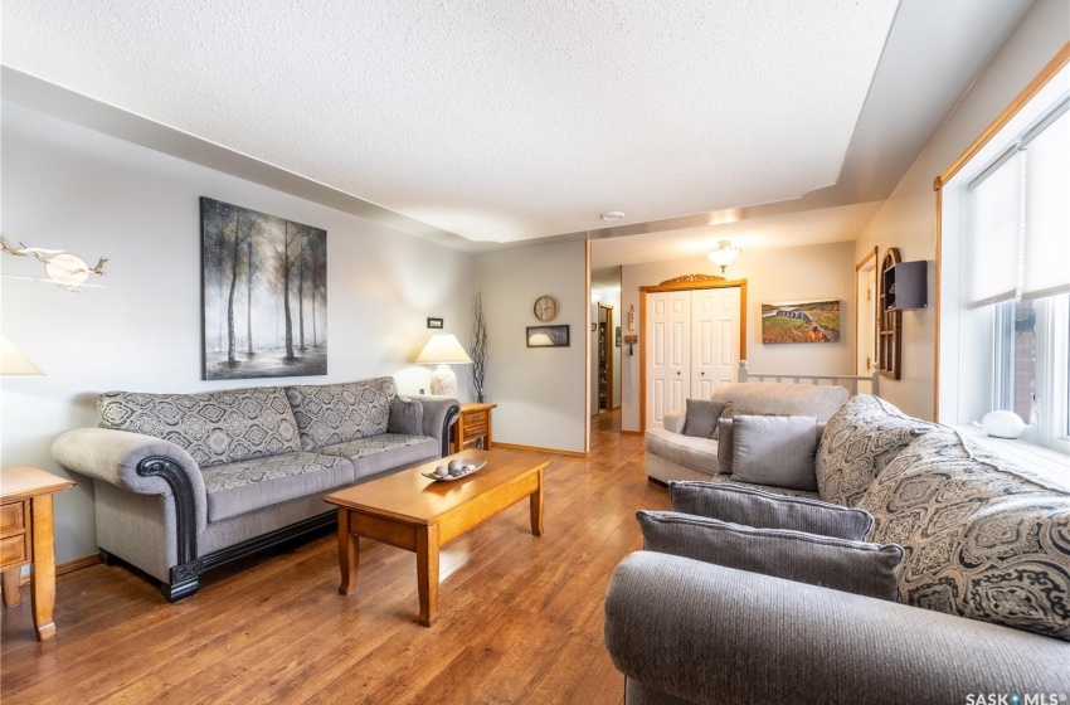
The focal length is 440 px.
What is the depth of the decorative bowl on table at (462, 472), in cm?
235.5
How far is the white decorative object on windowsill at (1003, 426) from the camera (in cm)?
184.7
